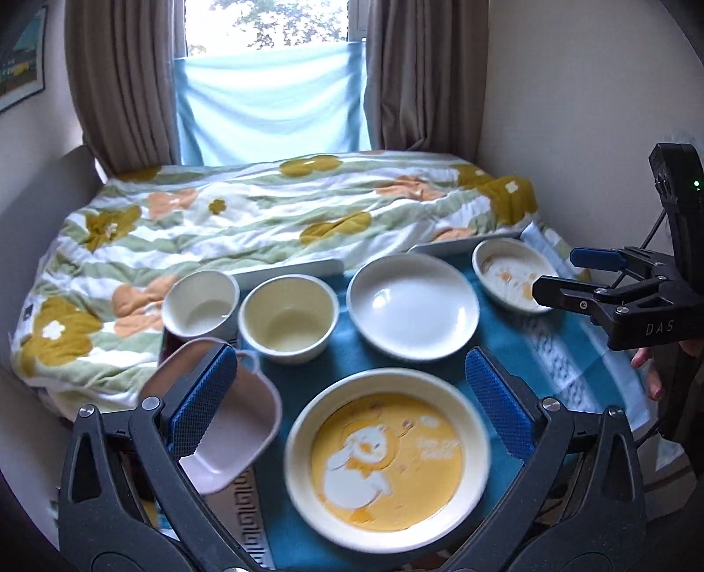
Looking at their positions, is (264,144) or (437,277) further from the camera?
(264,144)

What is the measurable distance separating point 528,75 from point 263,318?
4.622 feet

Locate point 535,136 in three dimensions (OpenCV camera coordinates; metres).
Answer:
(0.830, -0.608, 0.912)

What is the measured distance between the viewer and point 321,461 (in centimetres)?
22.1

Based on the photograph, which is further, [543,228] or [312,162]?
[312,162]

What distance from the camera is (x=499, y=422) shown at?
76 mm

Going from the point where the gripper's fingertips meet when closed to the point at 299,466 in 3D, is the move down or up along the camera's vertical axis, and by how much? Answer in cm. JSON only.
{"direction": "down", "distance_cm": 14.8}

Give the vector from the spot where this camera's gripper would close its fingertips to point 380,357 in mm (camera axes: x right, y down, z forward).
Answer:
(35, 71, 190)

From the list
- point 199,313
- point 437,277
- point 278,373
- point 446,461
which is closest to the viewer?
point 446,461

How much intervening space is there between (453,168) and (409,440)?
1.16 metres

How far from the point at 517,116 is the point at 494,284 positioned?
110.1cm

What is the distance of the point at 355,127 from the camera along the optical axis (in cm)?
138.9

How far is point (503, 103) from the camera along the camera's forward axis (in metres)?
1.03

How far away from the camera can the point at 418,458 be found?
0.728 feet

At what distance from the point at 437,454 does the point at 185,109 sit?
62.69 inches

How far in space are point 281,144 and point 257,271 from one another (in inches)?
46.48

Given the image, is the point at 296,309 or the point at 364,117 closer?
the point at 296,309

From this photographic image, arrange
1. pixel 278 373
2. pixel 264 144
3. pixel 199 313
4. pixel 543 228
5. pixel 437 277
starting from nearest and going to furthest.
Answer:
1. pixel 278 373
2. pixel 199 313
3. pixel 437 277
4. pixel 543 228
5. pixel 264 144

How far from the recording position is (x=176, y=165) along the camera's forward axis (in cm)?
109.0

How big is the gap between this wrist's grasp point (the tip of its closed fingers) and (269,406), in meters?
0.17

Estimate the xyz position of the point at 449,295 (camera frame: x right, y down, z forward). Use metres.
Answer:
(0.142, 0.035, 0.379)

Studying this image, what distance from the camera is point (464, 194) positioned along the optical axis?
0.93m

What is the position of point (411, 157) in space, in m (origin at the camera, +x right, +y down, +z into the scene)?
(0.286, -0.550, 1.217)

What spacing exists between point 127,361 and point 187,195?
27.90 inches

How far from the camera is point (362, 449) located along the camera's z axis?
23.1cm

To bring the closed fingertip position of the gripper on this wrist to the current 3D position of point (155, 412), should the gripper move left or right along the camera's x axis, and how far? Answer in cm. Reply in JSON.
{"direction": "left", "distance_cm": 6.0}

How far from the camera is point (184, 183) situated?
1025mm
